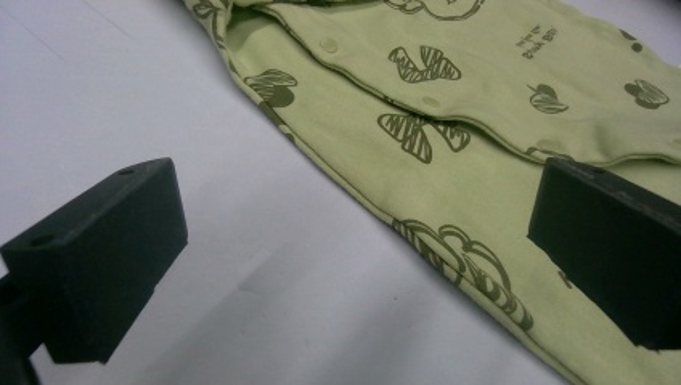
the spot at (x=530, y=113) depth (from camera) (centimetres):
19
the spot at (x=135, y=244) observed depth (centimetres):
7
viewer distance to the spot at (x=190, y=36) (centimetres):
18
the spot at (x=44, y=24) minus the spot at (x=264, y=233) depth (centimetres):
4
the spot at (x=389, y=356) depth value (centimetres):
11
